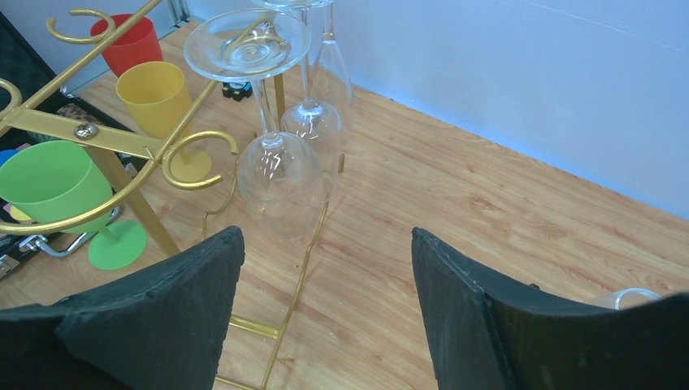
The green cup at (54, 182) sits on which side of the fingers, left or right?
Left

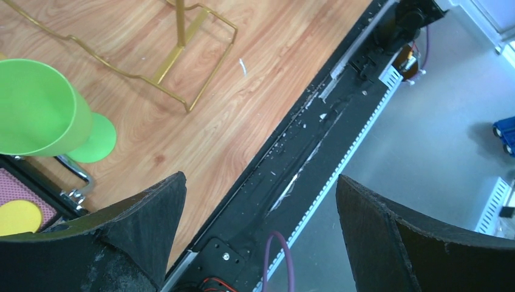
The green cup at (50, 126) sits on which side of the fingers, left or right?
Left

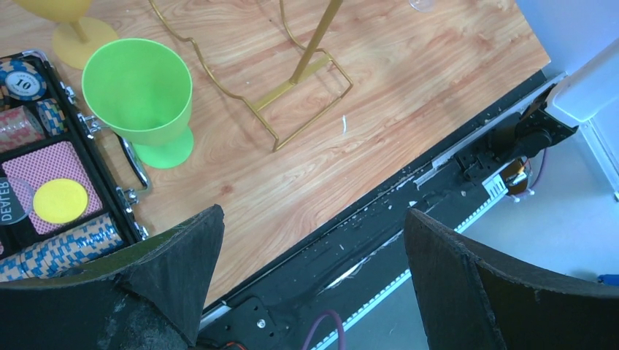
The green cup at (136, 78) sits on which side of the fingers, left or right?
Left

